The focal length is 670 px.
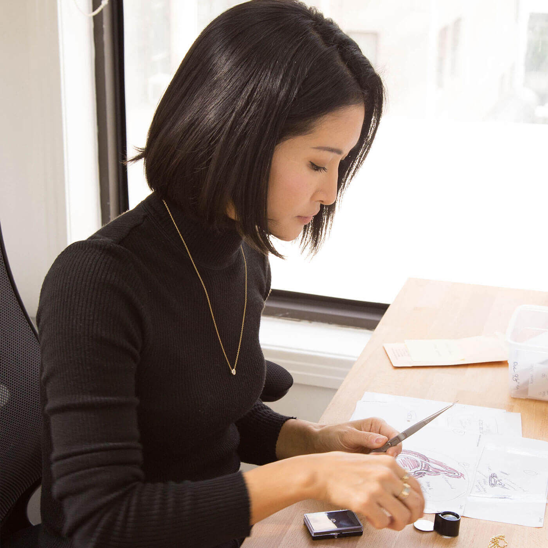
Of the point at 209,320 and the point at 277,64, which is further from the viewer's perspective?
the point at 209,320

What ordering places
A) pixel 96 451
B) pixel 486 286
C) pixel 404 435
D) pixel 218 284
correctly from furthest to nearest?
pixel 486 286, pixel 218 284, pixel 404 435, pixel 96 451

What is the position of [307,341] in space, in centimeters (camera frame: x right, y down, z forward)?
(10, 20, 195)

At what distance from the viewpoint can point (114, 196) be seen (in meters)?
2.09

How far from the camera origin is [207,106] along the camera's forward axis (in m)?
0.89

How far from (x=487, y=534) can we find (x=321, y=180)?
0.52 m

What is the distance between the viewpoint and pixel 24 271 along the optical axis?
78.5 inches

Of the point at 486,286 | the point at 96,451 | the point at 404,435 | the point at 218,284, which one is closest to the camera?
the point at 96,451

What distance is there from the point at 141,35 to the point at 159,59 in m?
0.09

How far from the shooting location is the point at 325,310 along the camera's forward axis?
2.05m

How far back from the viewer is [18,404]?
107cm

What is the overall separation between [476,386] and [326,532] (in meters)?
0.55

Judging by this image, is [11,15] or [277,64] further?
[11,15]

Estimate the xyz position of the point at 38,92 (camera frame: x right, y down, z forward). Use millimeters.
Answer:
(-649, -502, 1843)

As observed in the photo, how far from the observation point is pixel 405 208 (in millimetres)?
1911

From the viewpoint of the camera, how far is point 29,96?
6.08 ft

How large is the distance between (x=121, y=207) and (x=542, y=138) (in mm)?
1249

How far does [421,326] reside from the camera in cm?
152

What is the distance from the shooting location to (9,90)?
1856mm

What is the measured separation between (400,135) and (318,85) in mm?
1001

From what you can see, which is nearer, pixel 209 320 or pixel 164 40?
pixel 209 320

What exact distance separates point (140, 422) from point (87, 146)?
1.25 meters

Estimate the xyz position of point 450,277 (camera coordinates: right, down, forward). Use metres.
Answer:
(0.51, 0.01, 1.93)
